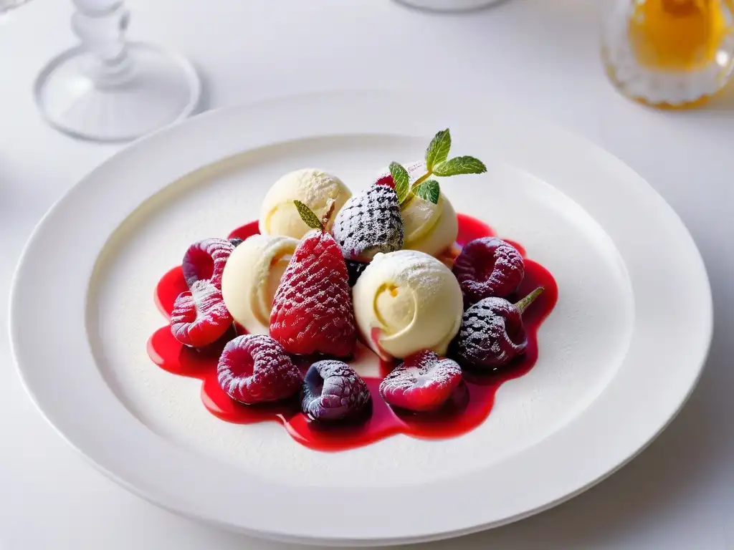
How far does the swirled ice cream scoop located at <406, 304> lie from the point of view of this shot, in inches? Just the number.
18.6

Tell me the distance from the viewpoint to the mint sprig located at <434, 170>. I need it in inches. Just the number.
20.1

Is the raspberry located at <314, 301> in front of the glass base located at <116, 92>, as seen from the camera? Reply YES or NO.
YES

If I drew a straight line from the swirled ice cream scoop located at <406, 304> to the glass base located at <116, 92>, how long would it be, in inches? Just the number.
8.7

What distance is the red berry sauce from the camera at, in inches? Just the number.
18.2

